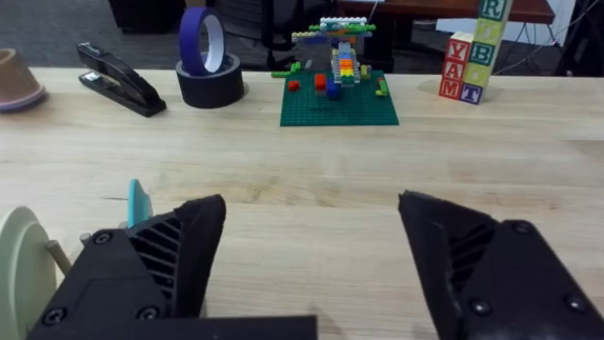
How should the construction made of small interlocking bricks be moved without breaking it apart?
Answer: Lift it gently by its baseplate, keeping it level.
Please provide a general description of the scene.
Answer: A pale wooden table is viewed from between two black gripper fingers. Assorted items stand along its far side, including office supplies and toys, while dishes stand upright at the near left. Dark furniture is visible in the background beyond the table.
How much more distant from the viewpoint is pixel (25, 118) than pixel (340, 196) (millimeters)? Return JSON.
Answer: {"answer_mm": 143}
How far does the teal plate at pixel (135, 203) lie from the point of view of this shot (millimeters)? Return JSON.
Answer: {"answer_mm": 243}
What's the depth to pixel (330, 112) (millimeters)? Return JSON.
Answer: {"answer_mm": 541}
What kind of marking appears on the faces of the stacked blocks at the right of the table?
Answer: The faces of the blocks are marked with capital letters.
